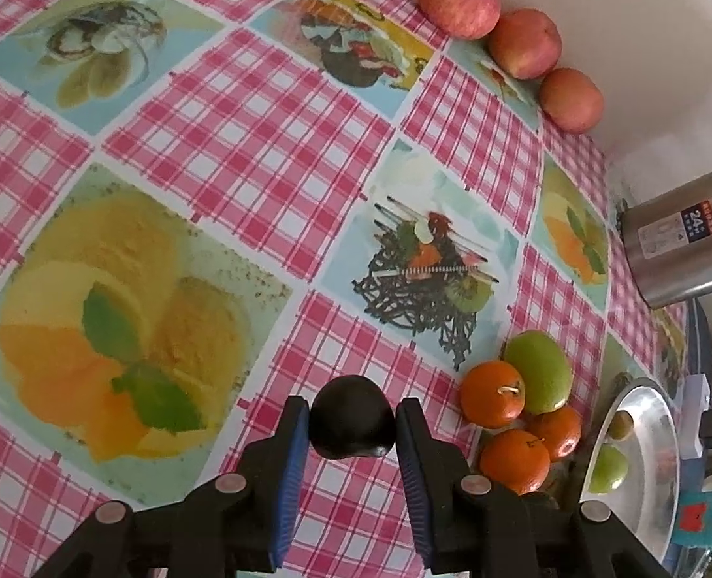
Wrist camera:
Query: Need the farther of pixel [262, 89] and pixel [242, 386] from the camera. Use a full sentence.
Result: Out of pixel [262, 89] and pixel [242, 386], the one further from the camera is pixel [262, 89].
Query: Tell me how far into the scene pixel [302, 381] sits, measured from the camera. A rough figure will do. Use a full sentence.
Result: The estimated depth of pixel [302, 381] from the camera is 17 cm.
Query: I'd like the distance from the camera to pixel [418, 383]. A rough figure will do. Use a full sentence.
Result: The range from the camera to pixel [418, 383] is 20 cm.
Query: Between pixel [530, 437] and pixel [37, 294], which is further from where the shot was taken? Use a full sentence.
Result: Given pixel [37, 294] and pixel [530, 437], the farther one from the lens is pixel [530, 437].
